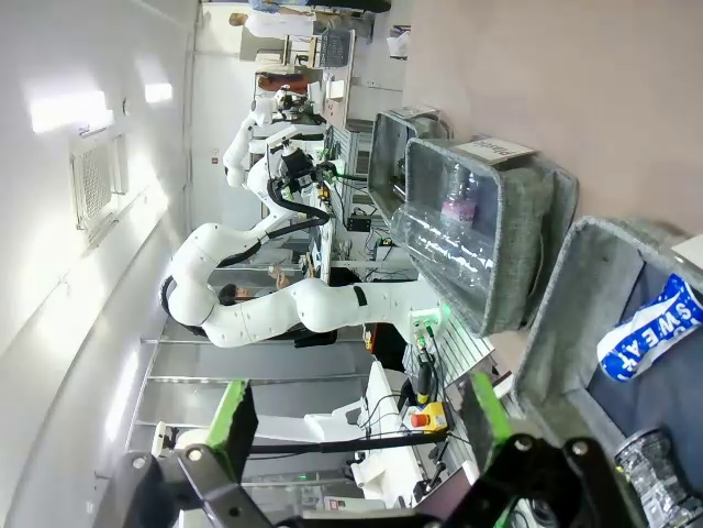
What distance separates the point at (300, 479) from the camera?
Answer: Around 294 centimeters
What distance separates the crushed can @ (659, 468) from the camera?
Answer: Around 25 centimeters
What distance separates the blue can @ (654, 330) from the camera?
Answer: Around 25 centimeters
